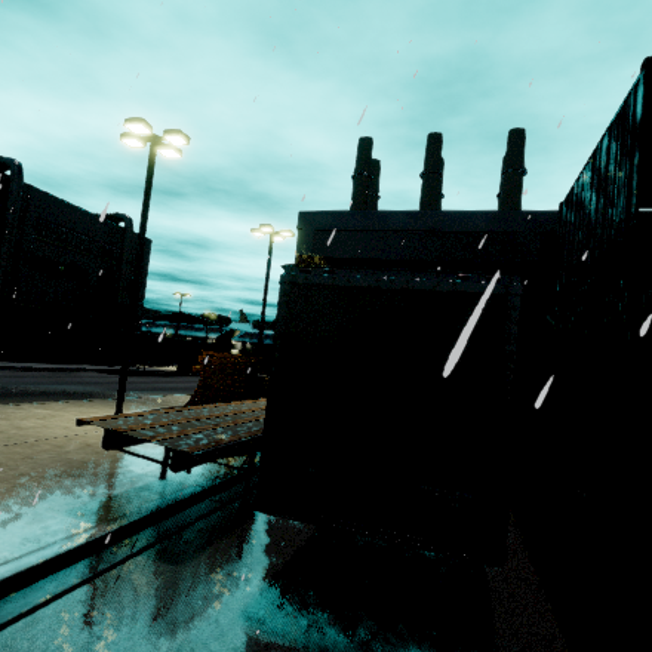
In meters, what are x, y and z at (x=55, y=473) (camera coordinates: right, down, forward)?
(-5.36, 2.91, 8.89)

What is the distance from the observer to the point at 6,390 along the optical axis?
2183 cm

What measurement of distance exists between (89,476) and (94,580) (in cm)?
381

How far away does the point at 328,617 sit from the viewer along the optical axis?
5.62m

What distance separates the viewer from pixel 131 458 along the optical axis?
10.8 meters

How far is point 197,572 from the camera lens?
624 cm

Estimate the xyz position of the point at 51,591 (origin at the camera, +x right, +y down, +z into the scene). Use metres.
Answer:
(-3.14, 3.03, 5.12)

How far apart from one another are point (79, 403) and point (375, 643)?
17021 mm

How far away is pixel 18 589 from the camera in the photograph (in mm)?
5041

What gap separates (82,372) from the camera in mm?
38471

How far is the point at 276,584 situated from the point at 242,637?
51.9 inches

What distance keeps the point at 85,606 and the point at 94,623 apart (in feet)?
1.18

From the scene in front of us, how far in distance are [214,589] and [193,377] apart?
4649cm

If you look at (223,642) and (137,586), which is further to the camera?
(137,586)

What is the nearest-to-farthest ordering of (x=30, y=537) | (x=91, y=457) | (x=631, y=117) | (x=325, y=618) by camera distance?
(x=325, y=618) < (x=30, y=537) < (x=631, y=117) < (x=91, y=457)

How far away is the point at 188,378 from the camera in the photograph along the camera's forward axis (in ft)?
154

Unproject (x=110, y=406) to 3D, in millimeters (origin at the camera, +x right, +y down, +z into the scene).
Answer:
(-8925, 3328, 18744)

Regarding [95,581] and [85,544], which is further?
[85,544]

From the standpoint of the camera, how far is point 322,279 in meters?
5.42

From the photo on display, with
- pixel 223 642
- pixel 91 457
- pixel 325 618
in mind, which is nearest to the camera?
pixel 223 642

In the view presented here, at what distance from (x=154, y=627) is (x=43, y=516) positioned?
120 inches

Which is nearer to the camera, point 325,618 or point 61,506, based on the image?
point 325,618

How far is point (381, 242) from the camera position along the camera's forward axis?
2515cm
